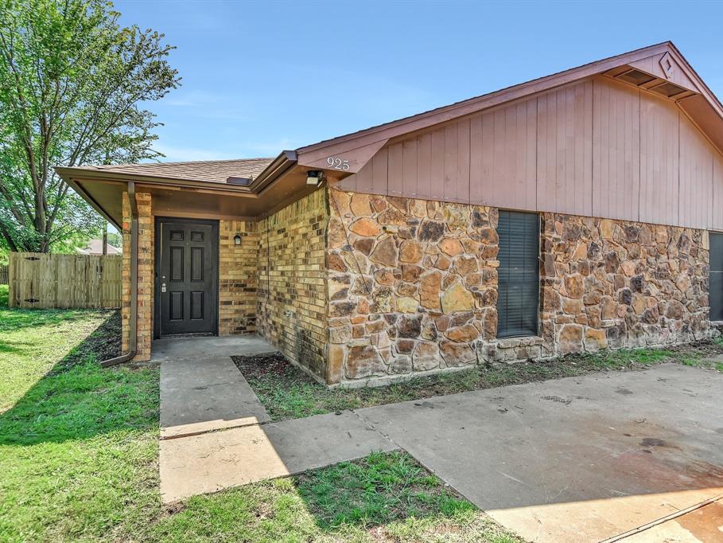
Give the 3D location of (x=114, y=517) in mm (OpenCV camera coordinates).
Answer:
(-1390, 1381, 2128)

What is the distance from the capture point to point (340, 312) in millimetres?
4482

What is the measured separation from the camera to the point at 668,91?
7.07m

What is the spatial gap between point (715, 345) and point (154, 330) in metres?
10.7

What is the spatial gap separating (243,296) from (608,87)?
7.32 metres

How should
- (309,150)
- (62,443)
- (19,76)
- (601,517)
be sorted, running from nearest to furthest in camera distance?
(601,517) < (62,443) < (309,150) < (19,76)

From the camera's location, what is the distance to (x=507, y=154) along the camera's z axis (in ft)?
18.4

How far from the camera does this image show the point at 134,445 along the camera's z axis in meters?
2.97

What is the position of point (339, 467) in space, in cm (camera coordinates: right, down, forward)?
(-16, 140, 277)

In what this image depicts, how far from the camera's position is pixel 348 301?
453 centimetres

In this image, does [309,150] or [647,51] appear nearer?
[309,150]

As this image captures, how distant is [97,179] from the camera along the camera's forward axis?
15.9 ft

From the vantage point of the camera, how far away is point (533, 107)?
19.0ft

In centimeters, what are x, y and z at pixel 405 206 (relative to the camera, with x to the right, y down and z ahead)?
(54, -80, 487)

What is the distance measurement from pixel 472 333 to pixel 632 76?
5094mm

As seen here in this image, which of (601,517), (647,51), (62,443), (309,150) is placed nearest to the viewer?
(601,517)

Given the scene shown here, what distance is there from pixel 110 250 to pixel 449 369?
51644mm

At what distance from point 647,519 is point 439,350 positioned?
289 cm

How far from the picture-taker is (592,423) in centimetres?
380

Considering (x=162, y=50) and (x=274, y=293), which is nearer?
(x=274, y=293)

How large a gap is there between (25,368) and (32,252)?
1038cm

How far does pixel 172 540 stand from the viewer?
196 cm

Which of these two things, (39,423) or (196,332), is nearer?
(39,423)
